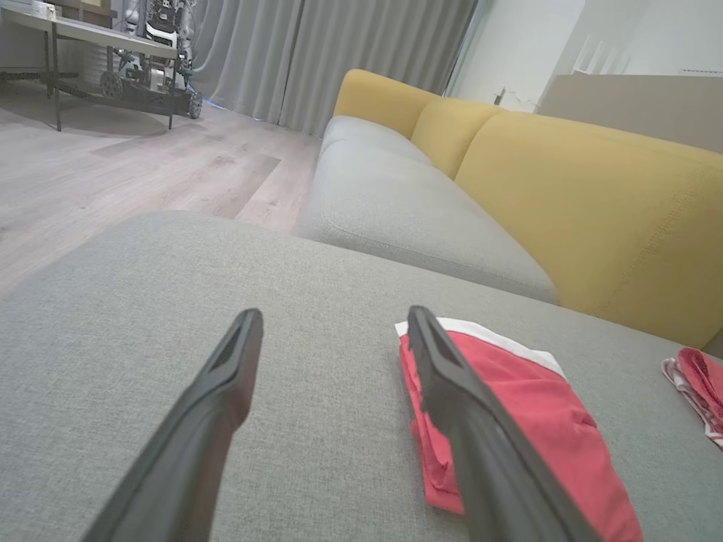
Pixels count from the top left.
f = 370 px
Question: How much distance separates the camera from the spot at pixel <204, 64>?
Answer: 3.45 m

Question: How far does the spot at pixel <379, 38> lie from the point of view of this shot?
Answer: 3.42 m

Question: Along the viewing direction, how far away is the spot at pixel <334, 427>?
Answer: 0.25 m

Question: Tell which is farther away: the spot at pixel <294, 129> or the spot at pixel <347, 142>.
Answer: the spot at pixel <294, 129>

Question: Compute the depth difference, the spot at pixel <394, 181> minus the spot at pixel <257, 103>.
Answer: -2.56 m

